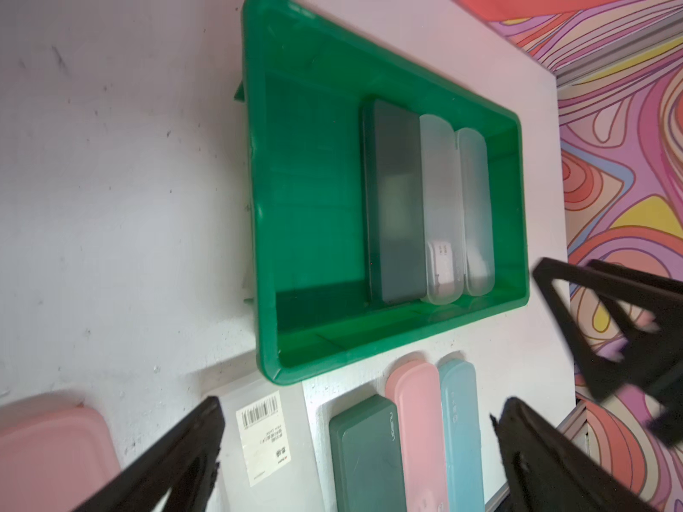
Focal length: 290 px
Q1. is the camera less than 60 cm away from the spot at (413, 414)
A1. Yes

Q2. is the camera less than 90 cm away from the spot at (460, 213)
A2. Yes

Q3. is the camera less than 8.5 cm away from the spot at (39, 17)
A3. No

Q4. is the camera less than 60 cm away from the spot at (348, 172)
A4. Yes

